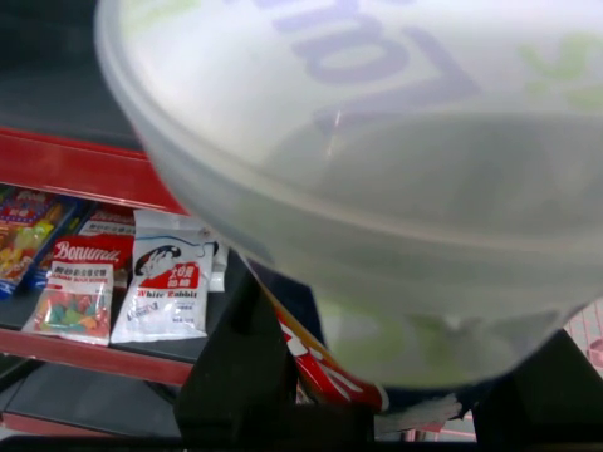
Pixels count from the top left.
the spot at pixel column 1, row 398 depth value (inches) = 38.2
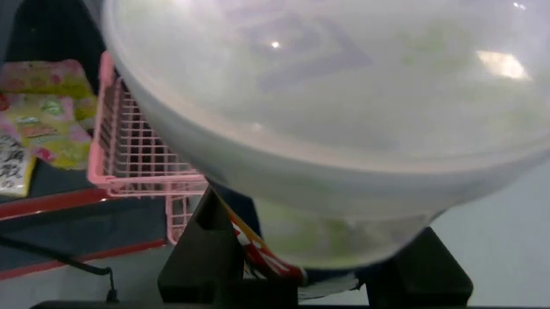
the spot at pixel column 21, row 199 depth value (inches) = 25.3
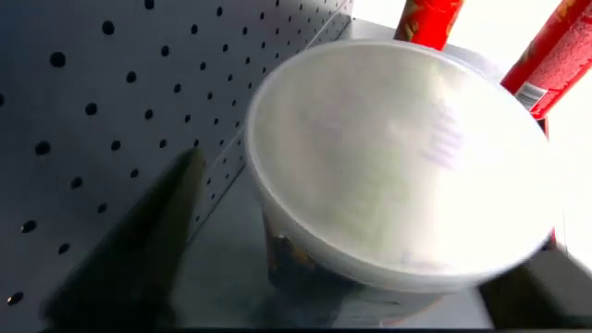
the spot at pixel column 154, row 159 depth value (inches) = 7.6
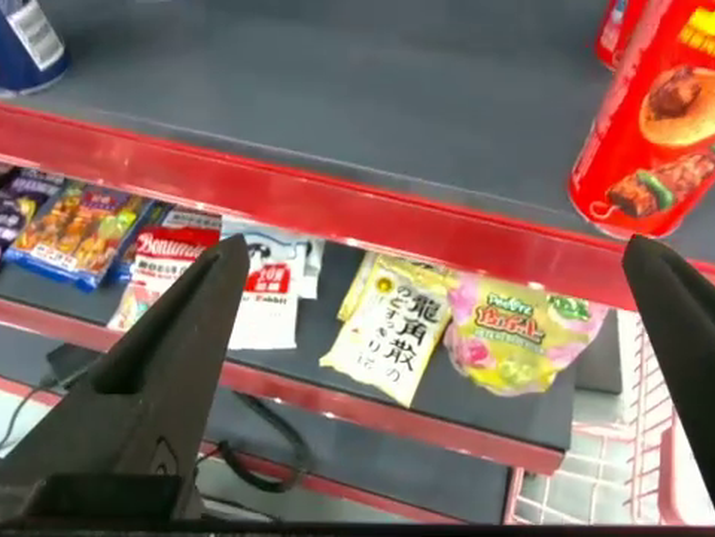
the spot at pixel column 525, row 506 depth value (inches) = 35.5
